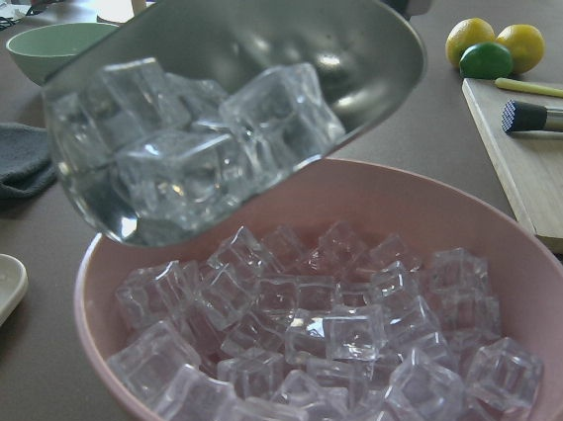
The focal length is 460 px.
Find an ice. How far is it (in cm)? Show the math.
Position in the image: (145, 366)
Opposite edges: (135, 340), (170, 380)
Size in the image = sqrt((170 - 135)^2 + (380 - 340)^2) = 53 px
Real size: about 2.1 cm
Distance = focal length * real size / size in the image = 460 * 2.1 / 53 = 18.2 cm
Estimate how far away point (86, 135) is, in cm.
14.7
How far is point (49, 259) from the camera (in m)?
0.332
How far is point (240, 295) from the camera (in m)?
0.236
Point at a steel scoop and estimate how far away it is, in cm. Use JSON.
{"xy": [366, 53], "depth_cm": 19.9}
